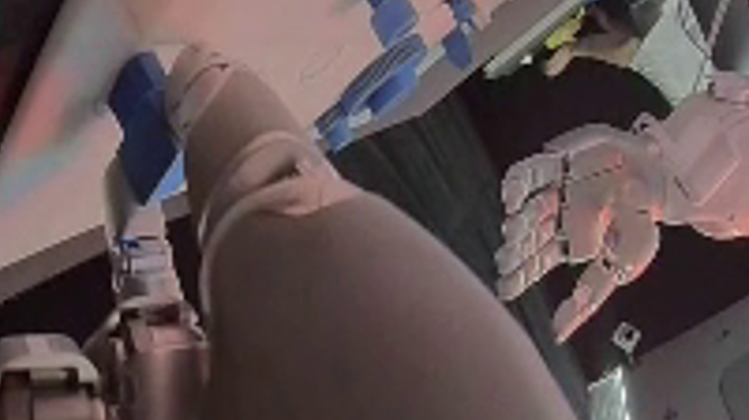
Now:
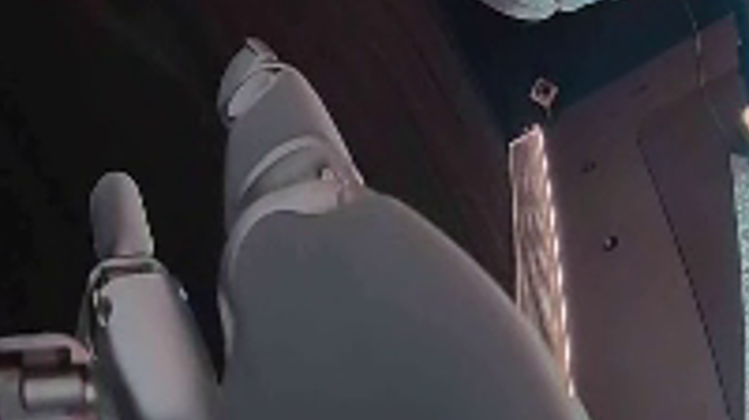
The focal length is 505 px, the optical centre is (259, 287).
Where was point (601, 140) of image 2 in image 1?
[683, 389]
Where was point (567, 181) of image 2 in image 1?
out of view
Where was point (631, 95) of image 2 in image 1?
[713, 342]
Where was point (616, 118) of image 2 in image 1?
[698, 365]
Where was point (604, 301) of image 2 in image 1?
out of view
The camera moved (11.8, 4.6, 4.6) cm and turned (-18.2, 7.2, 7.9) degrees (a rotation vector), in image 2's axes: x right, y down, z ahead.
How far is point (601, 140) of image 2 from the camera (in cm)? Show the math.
Same point in image 1: (683, 389)
Lens distortion: too large to triangulate
Estimated depth ≈ 201.9 cm
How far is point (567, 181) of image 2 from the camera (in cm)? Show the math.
Same point in image 1: out of view, so can't triangulate
Estimated depth ≈ 203.1 cm
